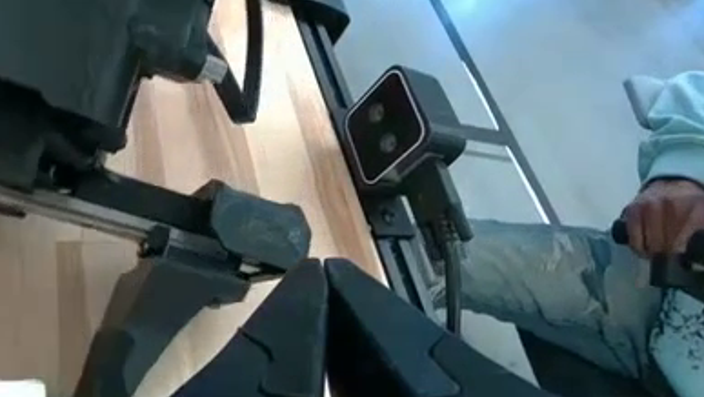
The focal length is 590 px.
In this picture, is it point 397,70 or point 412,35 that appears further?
point 412,35

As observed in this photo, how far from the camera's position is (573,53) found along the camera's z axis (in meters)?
3.05

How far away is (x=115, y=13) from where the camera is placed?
110 millimetres

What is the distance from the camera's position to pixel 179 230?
0.17m

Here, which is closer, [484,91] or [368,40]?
[368,40]

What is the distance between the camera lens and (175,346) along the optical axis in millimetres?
201

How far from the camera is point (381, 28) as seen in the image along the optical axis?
88.07 inches

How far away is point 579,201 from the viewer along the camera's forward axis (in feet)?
7.28

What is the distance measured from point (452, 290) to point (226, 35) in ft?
0.58

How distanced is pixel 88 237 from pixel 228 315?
0.06 meters

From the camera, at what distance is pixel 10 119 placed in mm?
135

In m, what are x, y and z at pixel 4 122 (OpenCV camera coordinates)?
(-0.086, -0.019, 0.135)

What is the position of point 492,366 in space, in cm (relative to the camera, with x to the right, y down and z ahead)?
(1.5, 1.9, 6.9)

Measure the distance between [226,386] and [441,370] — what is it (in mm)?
23

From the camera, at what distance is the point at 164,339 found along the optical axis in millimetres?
165

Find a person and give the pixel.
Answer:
[673,217]

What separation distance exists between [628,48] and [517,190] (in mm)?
1929

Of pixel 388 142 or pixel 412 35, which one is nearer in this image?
pixel 388 142
